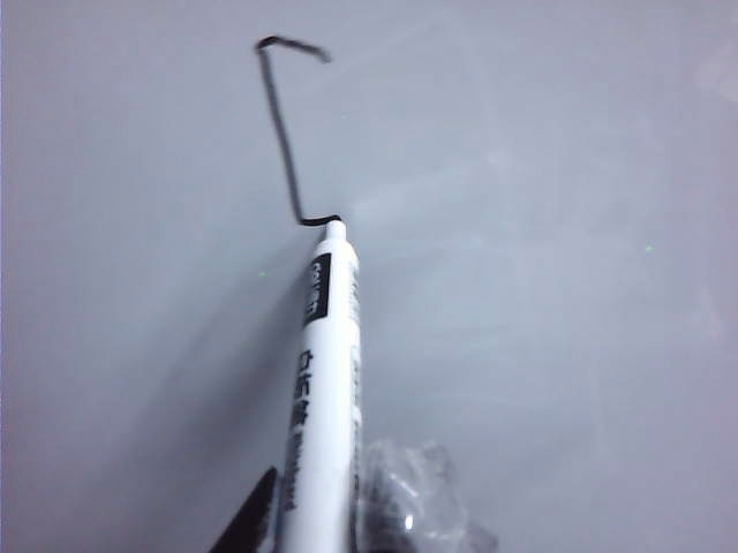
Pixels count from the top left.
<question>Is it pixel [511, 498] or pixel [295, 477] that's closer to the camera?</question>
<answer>Pixel [295, 477]</answer>
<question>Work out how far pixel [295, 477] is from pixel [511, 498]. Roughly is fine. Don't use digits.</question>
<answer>Fifteen centimetres</answer>
